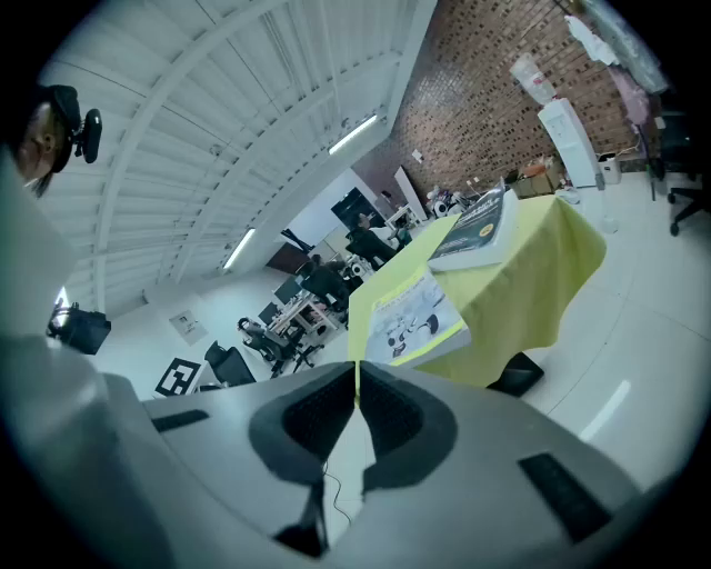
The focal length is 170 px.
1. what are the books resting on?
the books are on a table covered with a yellow-green cloth.
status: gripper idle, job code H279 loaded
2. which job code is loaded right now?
job code H279
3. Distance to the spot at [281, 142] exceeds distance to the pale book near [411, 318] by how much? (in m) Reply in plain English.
Around 1.85 m, I think.
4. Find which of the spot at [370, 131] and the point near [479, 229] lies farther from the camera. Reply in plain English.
The spot at [370, 131] is more distant.
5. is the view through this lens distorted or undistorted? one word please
distorted
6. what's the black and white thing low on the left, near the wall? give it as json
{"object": "square marker board with a blocky black and white pattern"}
